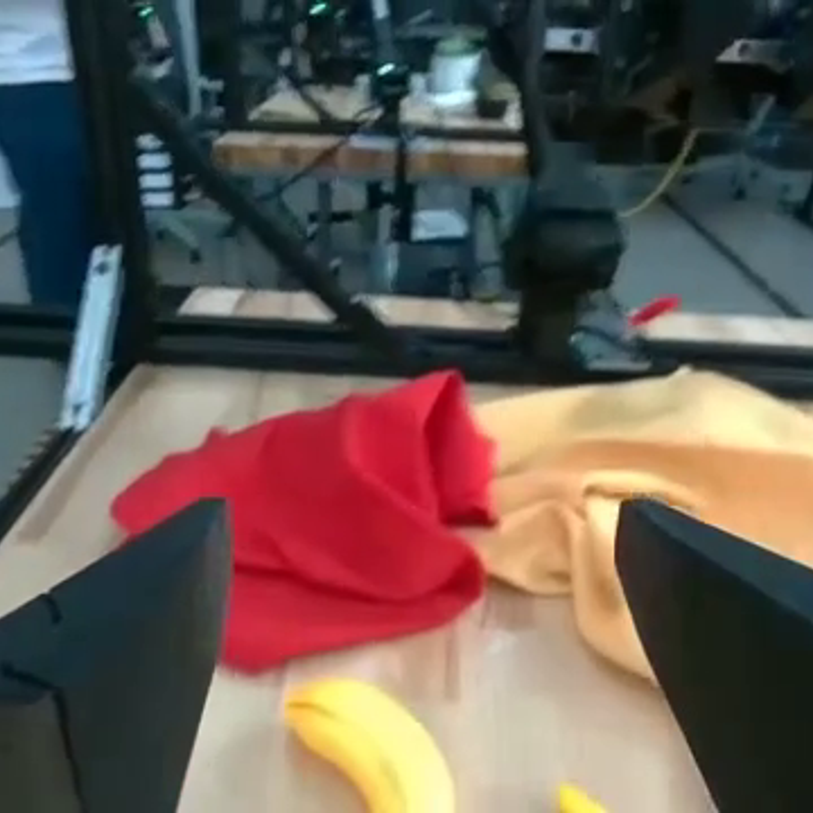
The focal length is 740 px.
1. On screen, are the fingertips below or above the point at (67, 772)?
The fingertips appear above the point at (67, 772) in the 2D image.
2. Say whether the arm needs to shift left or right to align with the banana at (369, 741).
For the banana at (369, 741), it's left.
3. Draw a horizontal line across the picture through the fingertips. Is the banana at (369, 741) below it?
Yes.
